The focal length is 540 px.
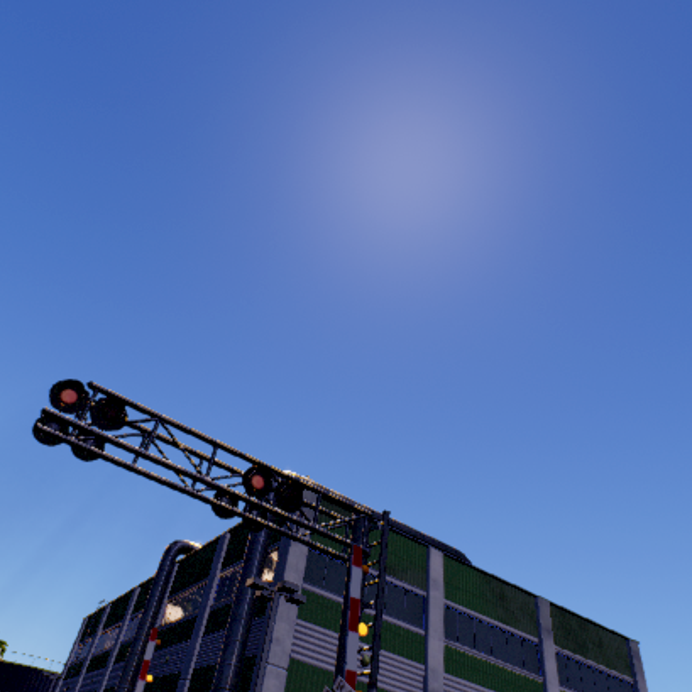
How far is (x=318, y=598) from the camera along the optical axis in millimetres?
22889

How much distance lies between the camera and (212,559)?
30.5 m

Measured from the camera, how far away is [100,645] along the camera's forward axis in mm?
42167

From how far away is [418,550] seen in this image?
27.6m

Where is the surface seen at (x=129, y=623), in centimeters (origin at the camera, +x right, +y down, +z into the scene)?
(-1624, 2133, 3845)

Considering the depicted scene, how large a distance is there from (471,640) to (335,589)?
825 cm

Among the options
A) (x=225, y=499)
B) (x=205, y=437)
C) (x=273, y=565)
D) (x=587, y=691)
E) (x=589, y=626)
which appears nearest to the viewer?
(x=205, y=437)

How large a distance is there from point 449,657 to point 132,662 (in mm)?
17886

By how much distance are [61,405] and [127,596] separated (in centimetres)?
4005

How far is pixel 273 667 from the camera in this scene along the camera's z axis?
2001cm

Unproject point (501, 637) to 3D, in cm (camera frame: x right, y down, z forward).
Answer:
(795, 1558, 2811)

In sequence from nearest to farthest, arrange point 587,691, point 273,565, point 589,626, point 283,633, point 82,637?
point 283,633 < point 273,565 < point 587,691 < point 589,626 < point 82,637

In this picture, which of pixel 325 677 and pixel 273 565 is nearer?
pixel 325 677

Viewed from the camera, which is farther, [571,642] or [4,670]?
[4,670]

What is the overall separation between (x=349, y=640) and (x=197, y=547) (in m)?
28.3

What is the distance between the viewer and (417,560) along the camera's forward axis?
2721 centimetres

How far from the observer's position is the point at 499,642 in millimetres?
27856

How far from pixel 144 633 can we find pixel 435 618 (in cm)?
1736

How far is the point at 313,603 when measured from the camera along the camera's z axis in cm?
2262

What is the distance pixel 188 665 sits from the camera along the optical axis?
1004 inches

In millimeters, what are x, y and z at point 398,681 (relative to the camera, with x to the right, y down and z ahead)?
(2188, 14929, 23112)

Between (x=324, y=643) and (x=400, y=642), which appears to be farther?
(x=400, y=642)

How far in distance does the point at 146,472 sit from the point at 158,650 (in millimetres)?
25895
